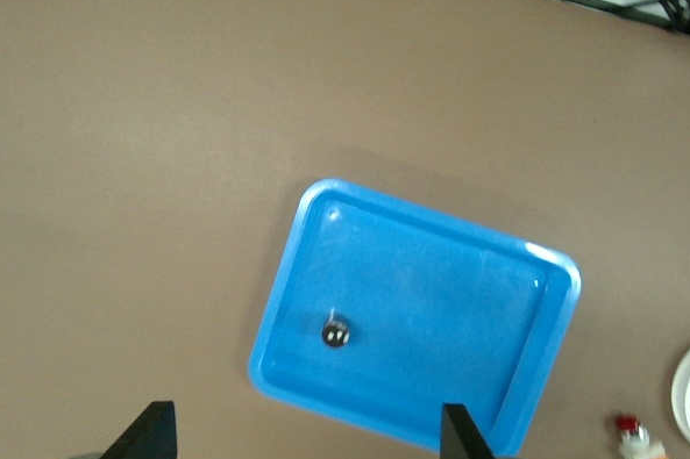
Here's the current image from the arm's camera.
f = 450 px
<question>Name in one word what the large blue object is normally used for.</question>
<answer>Holding</answer>
<question>Tool tip moves 300 mm along its heading. Still short of the blue tray at (449, 312) afterwards?</question>
<answer>Yes.</answer>
<question>Relative to where the hand is now, is the blue tray at (449, 312) left or right?</question>
<answer>Right.</answer>
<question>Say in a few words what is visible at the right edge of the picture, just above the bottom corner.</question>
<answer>Part of a white, rounded object</answer>
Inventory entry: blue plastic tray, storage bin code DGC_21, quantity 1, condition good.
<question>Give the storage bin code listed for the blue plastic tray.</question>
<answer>DGC_21</answer>
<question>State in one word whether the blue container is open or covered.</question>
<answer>Open</answer>
